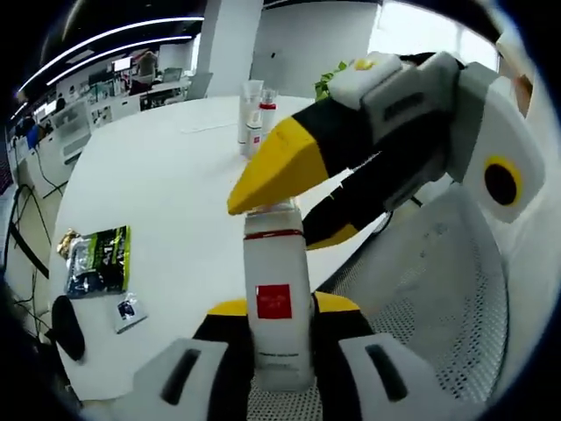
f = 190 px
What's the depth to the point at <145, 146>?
41.4 centimetres

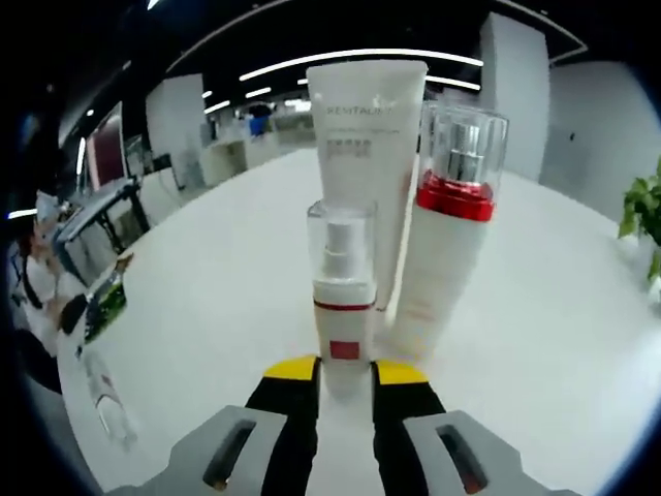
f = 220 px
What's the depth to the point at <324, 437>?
10.8 centimetres

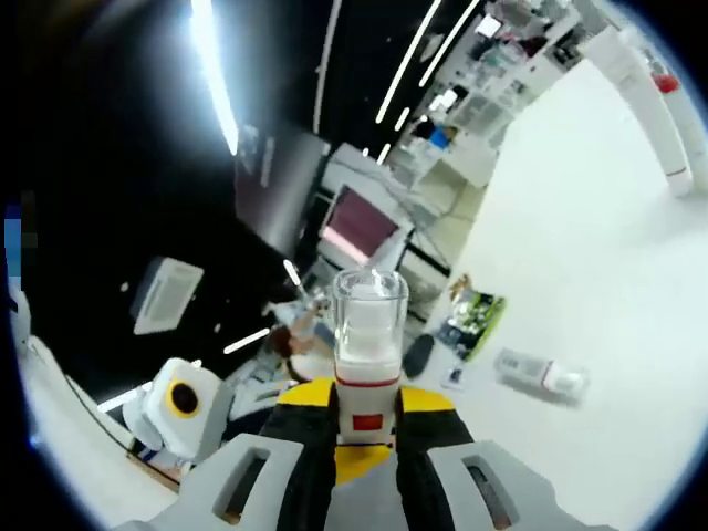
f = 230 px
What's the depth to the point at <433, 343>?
44.9 centimetres

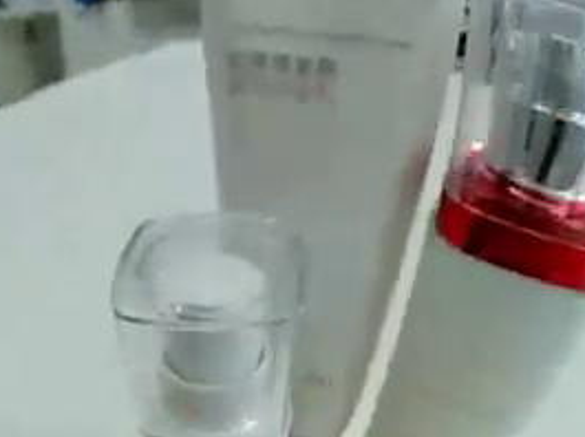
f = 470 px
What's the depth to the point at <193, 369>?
7.2 centimetres

